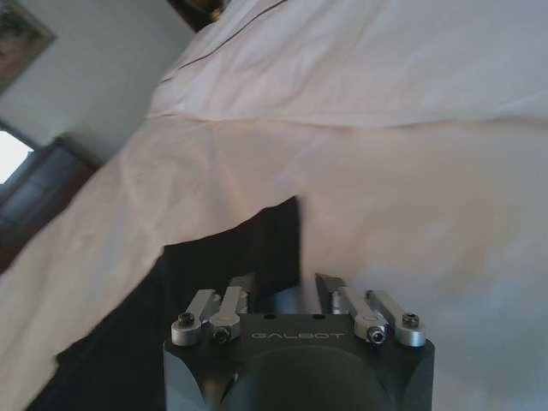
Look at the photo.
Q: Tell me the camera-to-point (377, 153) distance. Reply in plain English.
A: From where the picture was taken, point (377, 153) is about 0.261 m away.
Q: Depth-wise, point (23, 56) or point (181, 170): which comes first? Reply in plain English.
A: In the depth comparison of point (23, 56) and point (181, 170), the closer one is point (181, 170).
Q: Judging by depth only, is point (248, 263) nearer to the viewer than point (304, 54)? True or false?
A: true
